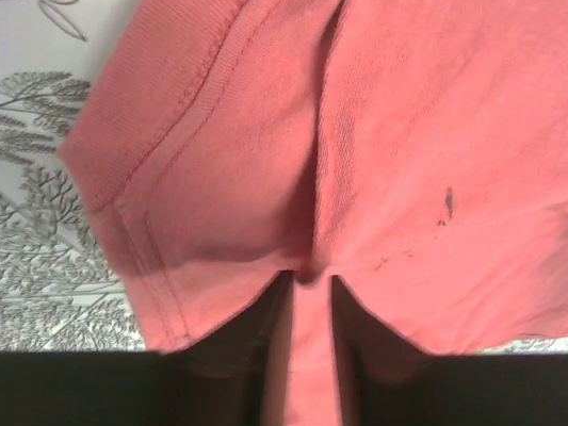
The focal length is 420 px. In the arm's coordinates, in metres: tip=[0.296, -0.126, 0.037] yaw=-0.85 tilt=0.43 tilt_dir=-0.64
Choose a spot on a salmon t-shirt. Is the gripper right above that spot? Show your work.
Salmon t-shirt: at (428, 138)
Where the gripper would land: (291, 249)
Error right in the picture ≈ 0.048 m
Error up in the picture ≈ 0.041 m
Picture right, in the arm's axes = (cos(yaw), sin(yaw)) = (cos(-0.85), sin(-0.85)) = (0.660, -0.751)
Picture up, in the arm's axes = (-sin(yaw), cos(yaw)) = (0.751, 0.660)
Move = error right × picture right + error up × picture up = 0.048 × (0.660, -0.751) + 0.041 × (0.751, 0.660) = (0.062, -0.009) m
New position = tip + move = (0.296, -0.126) + (0.062, -0.009) = (0.358, -0.135) m
Length of the move = √(0.062² + (-0.009)²) = 0.063 m
Lined up (within 0.02 m)? 0.063 ≥ 0.02, so no
